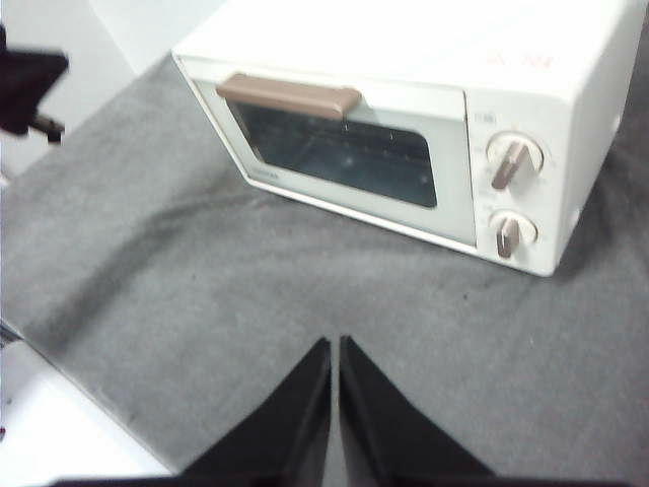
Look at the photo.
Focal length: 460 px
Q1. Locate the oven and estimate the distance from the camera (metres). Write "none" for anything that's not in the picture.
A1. (406, 121), 0.339m

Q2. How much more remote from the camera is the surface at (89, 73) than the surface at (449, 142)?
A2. ~1.121m

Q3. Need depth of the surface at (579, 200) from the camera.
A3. ~0.374m

